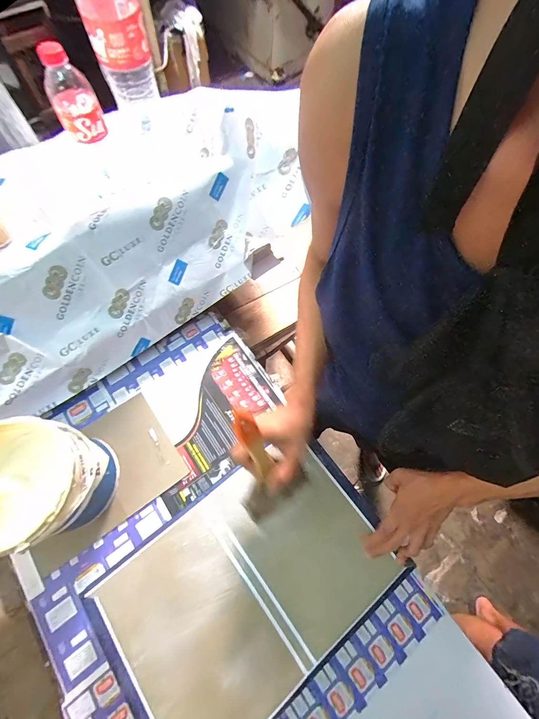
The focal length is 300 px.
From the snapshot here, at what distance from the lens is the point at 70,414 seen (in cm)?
63.9

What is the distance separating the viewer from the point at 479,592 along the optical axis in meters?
1.216

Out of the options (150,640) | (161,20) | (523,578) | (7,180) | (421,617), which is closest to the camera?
(150,640)

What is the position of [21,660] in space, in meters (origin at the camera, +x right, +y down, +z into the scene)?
(-0.464, 0.562, 0.562)

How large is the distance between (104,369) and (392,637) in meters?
0.746

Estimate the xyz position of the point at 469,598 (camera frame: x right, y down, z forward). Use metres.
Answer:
(0.814, 0.973, 1.222)

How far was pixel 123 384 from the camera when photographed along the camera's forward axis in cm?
67.3

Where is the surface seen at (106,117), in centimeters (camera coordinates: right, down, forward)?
(-36.7, -54.6, 67.8)

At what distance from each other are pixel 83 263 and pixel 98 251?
1.39 inches

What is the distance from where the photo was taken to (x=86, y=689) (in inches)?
19.03

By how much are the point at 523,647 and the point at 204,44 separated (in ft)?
10.046

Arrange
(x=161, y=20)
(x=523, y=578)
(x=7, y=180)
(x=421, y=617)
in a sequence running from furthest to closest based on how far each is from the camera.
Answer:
(x=161, y=20)
(x=523, y=578)
(x=7, y=180)
(x=421, y=617)

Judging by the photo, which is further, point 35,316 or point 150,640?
point 35,316

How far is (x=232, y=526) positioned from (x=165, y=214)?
578 millimetres

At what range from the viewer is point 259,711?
1.340ft

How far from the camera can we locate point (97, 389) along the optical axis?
65.7 cm

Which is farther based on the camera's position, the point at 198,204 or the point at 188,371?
the point at 188,371

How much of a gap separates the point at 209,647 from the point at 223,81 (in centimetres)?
299.8

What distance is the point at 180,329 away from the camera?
717mm

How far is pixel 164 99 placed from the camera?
24.32 inches

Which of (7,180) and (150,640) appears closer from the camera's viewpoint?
(150,640)

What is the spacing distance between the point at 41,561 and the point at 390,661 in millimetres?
641

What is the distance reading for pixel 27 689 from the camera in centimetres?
53.8
